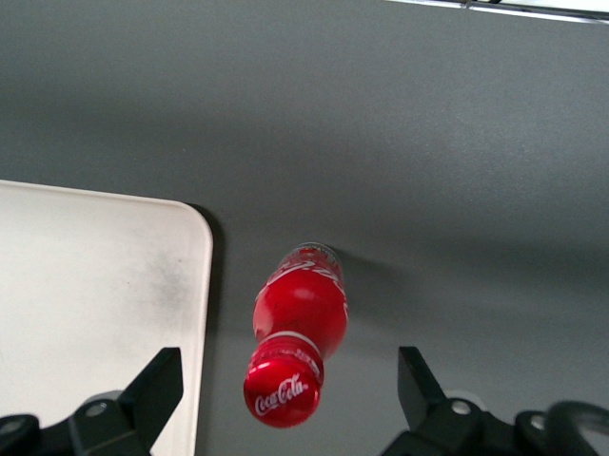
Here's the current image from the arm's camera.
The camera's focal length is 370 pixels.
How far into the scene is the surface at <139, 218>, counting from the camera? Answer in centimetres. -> 30.5 cm
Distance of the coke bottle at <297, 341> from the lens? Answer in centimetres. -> 13.2 cm
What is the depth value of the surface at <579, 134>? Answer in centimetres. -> 28.8 cm
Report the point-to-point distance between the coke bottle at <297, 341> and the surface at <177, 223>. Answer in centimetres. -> 20.6 cm
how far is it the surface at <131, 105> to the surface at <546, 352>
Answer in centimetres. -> 40.2 cm
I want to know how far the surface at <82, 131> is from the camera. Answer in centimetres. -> 30.1 cm
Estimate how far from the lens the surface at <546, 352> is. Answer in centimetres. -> 30.6 cm
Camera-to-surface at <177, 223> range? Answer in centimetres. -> 30.4 cm
